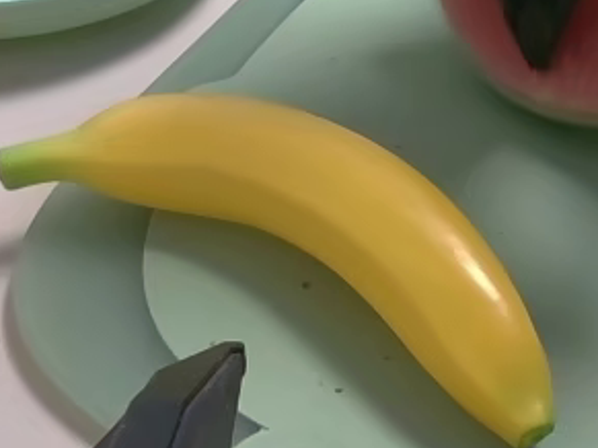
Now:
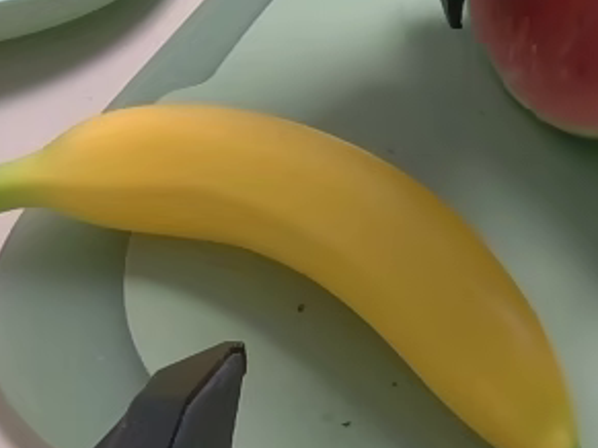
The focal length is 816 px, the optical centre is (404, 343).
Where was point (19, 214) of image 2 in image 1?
[53, 187]
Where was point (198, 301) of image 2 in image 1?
[211, 274]
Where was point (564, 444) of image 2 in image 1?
[539, 415]
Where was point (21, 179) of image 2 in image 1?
[56, 155]
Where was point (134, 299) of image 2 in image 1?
[152, 270]
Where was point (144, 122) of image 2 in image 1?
[170, 107]
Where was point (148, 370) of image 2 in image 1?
[161, 334]
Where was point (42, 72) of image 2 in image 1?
[82, 63]
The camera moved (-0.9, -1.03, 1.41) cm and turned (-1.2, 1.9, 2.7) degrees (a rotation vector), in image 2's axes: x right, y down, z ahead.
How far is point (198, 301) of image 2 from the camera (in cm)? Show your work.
In image 1: (211, 274)
Lens distortion: small
With the camera's turn undone = (211, 274) rotated by (1.2, -1.9, -2.7) degrees = (178, 266)
Disparity in y = 266 - 301 = -35 px
Pixels from centre = 266 - 343 = -77 px
Depth = (focal length × move down - pixels from centre × move ahead) / disparity = (816 × (-1.03) - (-77) × 1.41) / (-35) = (-840.48 - (-108.57)) / (-35) = -731.91 / (-35) = 20.9 cm
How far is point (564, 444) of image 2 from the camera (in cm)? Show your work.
In image 1: (539, 415)
Lens distortion: small
With the camera's turn undone = (539, 415) rotated by (1.2, -1.9, -2.7) degrees = (514, 392)
Disparity in y = 392 - 444 = -52 px
Pixels from centre = 392 - 343 = 49 px
Depth = (focal length × move down - pixels from centre × move ahead) / disparity = (816 × (-1.03) - 49 × 1.41) / (-52) = (-840.48 - 69.09) / (-52) = -909.57 / (-52) = 17.5 cm
